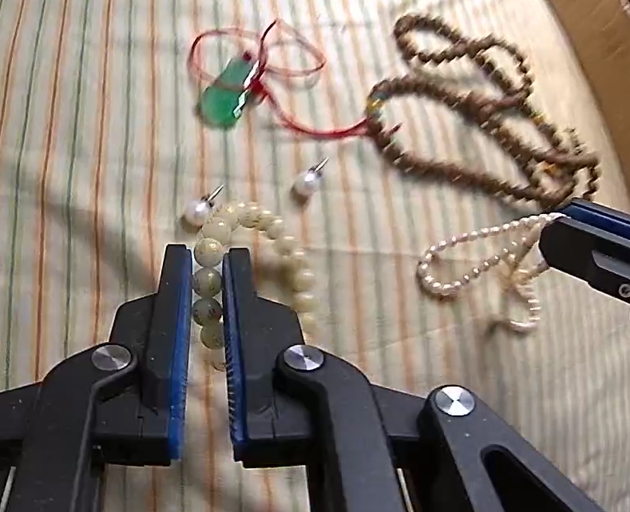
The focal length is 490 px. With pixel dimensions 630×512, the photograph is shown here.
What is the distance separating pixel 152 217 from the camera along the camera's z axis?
15.7 cm

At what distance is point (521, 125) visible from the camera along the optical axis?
0.24 m

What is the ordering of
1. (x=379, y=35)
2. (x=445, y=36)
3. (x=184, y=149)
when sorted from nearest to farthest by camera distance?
(x=184, y=149) → (x=379, y=35) → (x=445, y=36)

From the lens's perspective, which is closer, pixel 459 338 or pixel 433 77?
pixel 459 338

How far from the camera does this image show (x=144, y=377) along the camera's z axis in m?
0.08

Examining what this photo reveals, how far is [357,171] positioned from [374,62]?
0.06m

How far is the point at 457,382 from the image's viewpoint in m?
0.19

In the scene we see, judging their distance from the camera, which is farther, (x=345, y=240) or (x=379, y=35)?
(x=379, y=35)

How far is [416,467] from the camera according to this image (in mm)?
78

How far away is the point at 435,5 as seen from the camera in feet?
0.80

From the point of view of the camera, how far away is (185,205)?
16.3 centimetres

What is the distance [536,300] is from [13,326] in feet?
0.70

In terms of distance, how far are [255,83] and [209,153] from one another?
3.6cm

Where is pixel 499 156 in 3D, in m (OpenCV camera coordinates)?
(0.092, -0.043, 0.229)

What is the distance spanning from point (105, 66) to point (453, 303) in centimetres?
16.7

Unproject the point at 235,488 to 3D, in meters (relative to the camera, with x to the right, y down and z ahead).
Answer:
(-0.022, 0.079, 0.152)

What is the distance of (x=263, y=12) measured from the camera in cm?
19.5

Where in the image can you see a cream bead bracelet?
(286, 252)

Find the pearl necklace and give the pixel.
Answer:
(465, 264)
